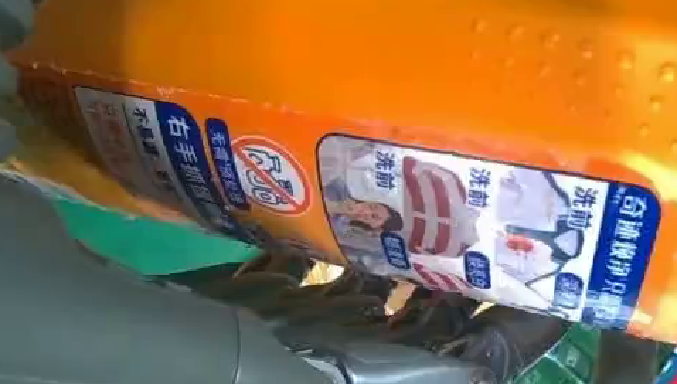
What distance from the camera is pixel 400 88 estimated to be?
0.097 meters

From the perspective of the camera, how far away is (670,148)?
78mm

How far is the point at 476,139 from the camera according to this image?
0.091m

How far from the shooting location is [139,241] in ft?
1.070

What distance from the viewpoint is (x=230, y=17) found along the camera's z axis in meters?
0.109

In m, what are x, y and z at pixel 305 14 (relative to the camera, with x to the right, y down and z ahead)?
(-0.005, -0.030, 0.104)

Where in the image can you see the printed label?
[470,227]

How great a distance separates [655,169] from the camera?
0.080 m

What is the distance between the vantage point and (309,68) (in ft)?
0.342

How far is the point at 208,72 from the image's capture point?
113 millimetres
